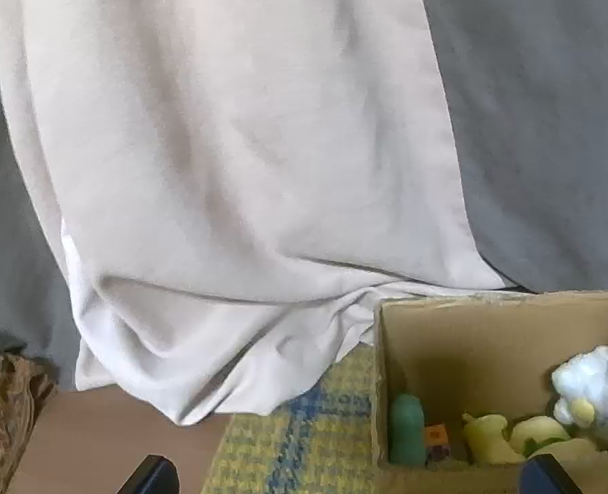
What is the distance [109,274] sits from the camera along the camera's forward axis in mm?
334

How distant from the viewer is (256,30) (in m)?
0.308

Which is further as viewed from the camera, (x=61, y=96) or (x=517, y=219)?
(x=517, y=219)

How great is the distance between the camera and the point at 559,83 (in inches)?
10.82

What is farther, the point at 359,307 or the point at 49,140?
the point at 359,307

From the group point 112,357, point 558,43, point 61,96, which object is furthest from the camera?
point 112,357

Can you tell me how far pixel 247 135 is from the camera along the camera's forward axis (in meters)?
0.369

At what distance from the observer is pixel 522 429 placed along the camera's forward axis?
0.929 ft

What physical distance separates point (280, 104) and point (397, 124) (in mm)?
116

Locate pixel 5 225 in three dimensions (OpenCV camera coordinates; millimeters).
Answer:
(-435, -58, 500)

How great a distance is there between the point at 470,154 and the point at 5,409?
0.698 meters

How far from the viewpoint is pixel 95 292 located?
1.187 feet

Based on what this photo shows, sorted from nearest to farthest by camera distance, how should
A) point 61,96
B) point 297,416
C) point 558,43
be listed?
point 558,43 < point 61,96 < point 297,416

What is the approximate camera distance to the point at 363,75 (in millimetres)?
325

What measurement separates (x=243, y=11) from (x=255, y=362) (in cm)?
34.1

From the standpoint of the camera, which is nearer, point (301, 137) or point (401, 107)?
point (301, 137)

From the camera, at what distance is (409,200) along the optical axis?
1.276 ft

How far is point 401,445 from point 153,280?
9.63 inches

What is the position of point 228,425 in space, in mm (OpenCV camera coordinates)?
(-84, 186, 411)

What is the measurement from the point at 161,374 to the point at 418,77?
38.3 centimetres

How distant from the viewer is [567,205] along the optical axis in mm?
329

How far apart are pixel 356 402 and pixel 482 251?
218 mm

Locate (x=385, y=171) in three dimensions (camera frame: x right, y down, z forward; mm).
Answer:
(69, -68, 360)
